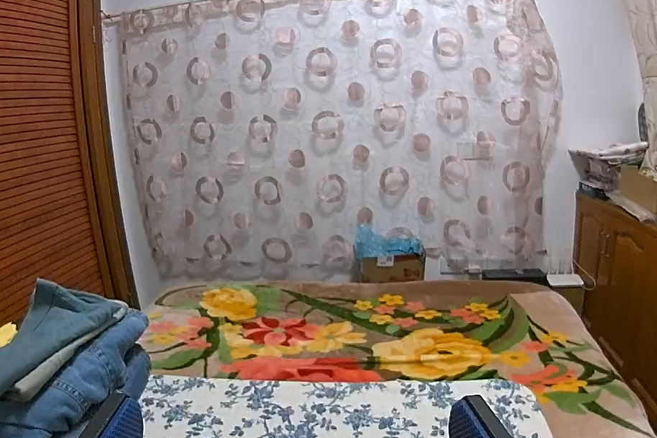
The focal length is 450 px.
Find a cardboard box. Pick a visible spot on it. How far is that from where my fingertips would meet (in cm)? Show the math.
Where the fingertips would meet: at (301, 405), depth ≈ 12.9 cm
Cardboard box: at (385, 269), depth ≈ 197.9 cm
Ahead = object depth − fingertip depth = 197.9 − 12.9 = 185.0 cm
Right of the fingertips ≈ 39.4 cm
Down from the fingertips ≈ -9.4 cm
Total distance = √(ahead² + right² + down²) = √(185.0² + 39.4² + (-9.4)²) = 189.4 cm
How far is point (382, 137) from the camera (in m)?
2.048
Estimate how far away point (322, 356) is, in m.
1.180
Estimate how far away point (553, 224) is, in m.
2.021
